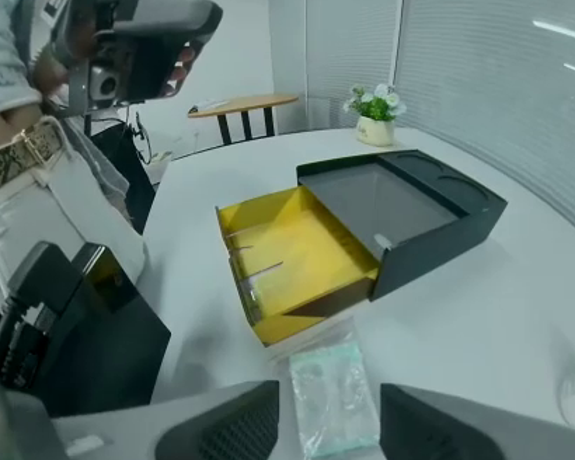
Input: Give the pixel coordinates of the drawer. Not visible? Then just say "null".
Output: (x=292, y=254)
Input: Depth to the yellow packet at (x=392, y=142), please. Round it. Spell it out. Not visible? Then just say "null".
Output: null
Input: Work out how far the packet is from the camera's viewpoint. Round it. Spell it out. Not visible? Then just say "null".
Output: fourteen centimetres
